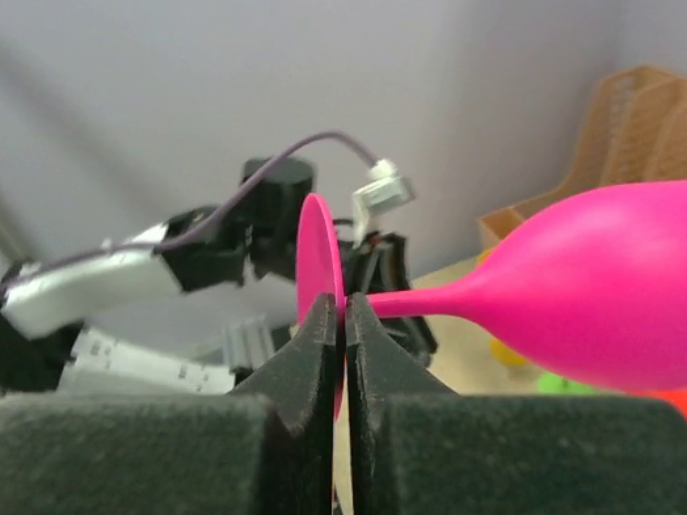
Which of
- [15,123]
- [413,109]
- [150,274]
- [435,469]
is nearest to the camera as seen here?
[435,469]

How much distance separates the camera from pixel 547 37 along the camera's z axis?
2.712 feet

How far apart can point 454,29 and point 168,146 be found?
1.535 ft

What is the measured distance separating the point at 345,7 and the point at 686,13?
0.499 m

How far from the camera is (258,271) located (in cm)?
50.1

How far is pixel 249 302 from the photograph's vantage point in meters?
0.964

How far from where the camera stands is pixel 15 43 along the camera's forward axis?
2.082 ft

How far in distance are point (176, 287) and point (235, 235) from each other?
0.082 metres

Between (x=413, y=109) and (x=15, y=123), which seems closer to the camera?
(x=15, y=123)

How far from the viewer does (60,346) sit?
0.557 meters

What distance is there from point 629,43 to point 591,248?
2.870ft

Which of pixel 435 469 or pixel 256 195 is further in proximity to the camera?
pixel 256 195

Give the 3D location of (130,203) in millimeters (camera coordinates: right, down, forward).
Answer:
(-330, -83, 794)

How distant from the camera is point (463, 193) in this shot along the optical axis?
3.140 feet

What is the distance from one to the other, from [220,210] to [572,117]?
28.81 inches

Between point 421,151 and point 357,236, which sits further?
point 421,151

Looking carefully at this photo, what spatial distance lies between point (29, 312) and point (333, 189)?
50.3 centimetres

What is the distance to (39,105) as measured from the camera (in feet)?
2.242

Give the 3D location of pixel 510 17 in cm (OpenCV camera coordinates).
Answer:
(26.1, -37.5, 79.1)

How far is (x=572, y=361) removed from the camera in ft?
0.559

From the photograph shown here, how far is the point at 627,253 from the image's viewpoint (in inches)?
6.35

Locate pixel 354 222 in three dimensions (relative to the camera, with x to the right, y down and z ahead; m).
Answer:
(0.010, -0.033, 0.478)

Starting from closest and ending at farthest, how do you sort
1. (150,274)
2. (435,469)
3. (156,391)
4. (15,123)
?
(435,469)
(150,274)
(156,391)
(15,123)
